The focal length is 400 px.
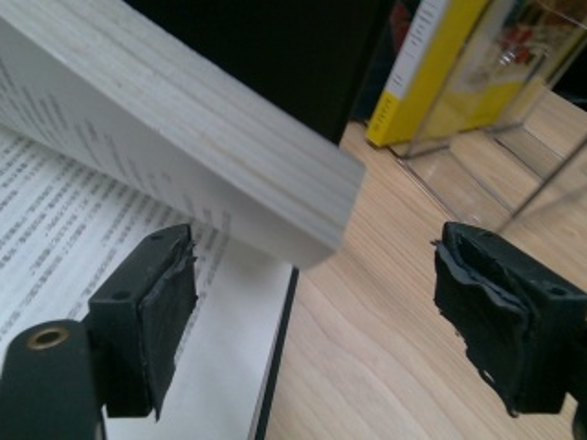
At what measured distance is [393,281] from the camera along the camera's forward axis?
218mm

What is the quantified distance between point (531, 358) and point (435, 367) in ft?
0.440

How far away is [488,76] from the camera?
255 mm

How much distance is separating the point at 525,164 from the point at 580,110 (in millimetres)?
134

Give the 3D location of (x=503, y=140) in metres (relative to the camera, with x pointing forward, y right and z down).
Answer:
(0.326, 0.169, -0.064)

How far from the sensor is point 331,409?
0.169 meters

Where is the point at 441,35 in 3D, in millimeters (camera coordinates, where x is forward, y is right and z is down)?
(221, 81, -102)

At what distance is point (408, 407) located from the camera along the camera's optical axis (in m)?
0.176

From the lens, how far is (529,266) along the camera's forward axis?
3.02 inches

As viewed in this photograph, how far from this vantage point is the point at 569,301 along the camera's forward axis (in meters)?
0.065

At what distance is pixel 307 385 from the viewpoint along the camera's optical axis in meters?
0.174

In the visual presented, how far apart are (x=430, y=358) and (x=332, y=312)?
2.01 inches

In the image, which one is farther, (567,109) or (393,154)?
(567,109)

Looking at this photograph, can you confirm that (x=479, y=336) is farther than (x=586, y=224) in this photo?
No

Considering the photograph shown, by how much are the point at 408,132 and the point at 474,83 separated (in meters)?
0.051

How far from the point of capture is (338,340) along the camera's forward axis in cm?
19.0

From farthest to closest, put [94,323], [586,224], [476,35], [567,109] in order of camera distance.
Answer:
[567,109], [586,224], [476,35], [94,323]
